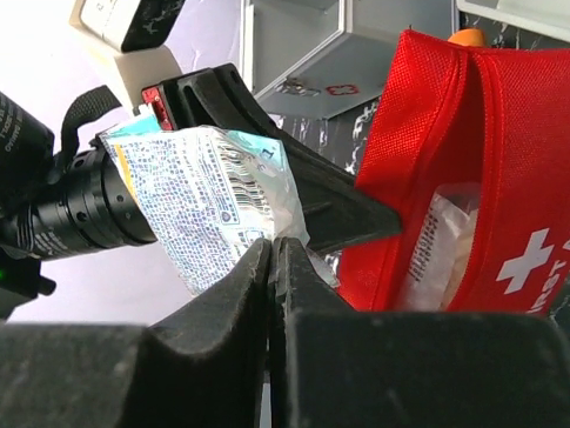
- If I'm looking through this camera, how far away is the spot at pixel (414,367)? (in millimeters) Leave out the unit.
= 32
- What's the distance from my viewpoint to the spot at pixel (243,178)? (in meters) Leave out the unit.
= 0.143
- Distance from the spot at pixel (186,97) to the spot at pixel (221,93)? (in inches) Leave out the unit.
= 0.7
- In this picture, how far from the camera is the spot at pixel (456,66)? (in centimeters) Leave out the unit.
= 16.0
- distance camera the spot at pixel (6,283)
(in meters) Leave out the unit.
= 0.250
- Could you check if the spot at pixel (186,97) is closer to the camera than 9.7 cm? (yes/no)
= No
